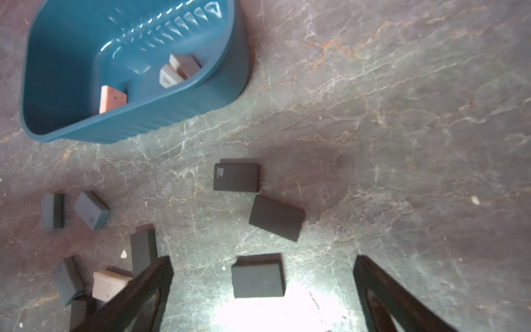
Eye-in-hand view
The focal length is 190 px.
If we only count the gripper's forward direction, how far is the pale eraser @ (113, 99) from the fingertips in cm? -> 16.4
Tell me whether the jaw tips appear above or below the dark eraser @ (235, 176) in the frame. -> below
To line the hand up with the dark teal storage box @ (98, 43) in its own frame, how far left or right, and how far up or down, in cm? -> left by 22.4 / up by 11.1
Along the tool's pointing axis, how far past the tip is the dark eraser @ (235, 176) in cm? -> 8.9
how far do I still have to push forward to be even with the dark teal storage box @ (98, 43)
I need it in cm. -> 22.7
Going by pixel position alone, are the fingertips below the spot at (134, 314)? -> no
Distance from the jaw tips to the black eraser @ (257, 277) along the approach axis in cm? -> 3.8
